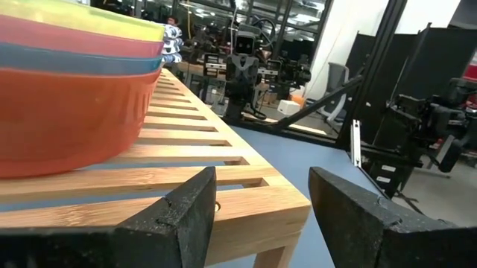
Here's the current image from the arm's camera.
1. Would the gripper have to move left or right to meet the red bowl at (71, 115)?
Left
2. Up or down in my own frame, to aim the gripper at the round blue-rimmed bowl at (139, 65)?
Up
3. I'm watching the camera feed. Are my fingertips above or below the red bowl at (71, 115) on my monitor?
Below
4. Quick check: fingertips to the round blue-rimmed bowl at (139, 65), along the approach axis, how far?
0.6 in
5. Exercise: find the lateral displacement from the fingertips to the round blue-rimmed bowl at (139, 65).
2.2 in to the left
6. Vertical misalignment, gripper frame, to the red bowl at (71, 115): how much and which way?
1.2 in up
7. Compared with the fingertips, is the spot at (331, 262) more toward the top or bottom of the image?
Bottom
